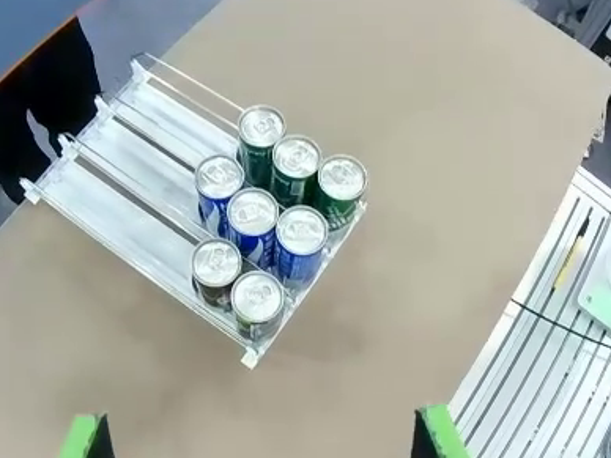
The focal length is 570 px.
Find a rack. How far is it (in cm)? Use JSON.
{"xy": [120, 181], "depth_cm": 72.6}
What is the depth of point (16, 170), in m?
1.088
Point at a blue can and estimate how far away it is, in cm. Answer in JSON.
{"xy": [301, 229], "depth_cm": 56.0}
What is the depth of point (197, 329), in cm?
66.9
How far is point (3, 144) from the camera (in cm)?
98.0
